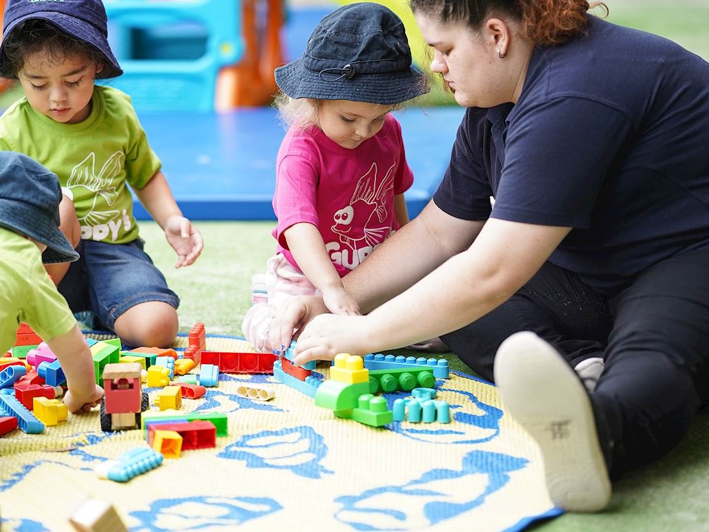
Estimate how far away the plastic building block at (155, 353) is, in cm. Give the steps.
Endpoints: (124, 354), (177, 354)
True size ≈ 11.3 cm
Size in pixels = 177 - 124 = 53 px
Focal length ≈ 1180 px
Distance = focal length · true size / size in pixels = 1180 · 11.3 / 53 = 251.6 cm
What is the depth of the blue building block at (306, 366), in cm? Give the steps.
Endpoints: (289, 344), (318, 372)
True size ≈ 8.0 cm
Size in pixels = √((318 - 289)² + (372 - 344)²) = 40 px
Distance = focal length · true size / size in pixels = 1180 · 8.0 / 40 = 236.0 cm
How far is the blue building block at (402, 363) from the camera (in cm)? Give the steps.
Endpoints: (364, 363), (449, 369)
True size ≈ 17.1 cm
Size in pixels = √((449 - 364)² + (369 - 363)²) = 85 px
Distance = focal length · true size / size in pixels = 1180 · 17.1 / 85 = 237.4 cm
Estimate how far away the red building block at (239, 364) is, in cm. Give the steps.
Endpoints: (200, 361), (274, 363)
True size ≈ 15.2 cm
Size in pixels = √((274 - 200)² + (363 - 361)²) = 74 px
Distance = focal length · true size / size in pixels = 1180 · 15.2 / 74 = 242.4 cm
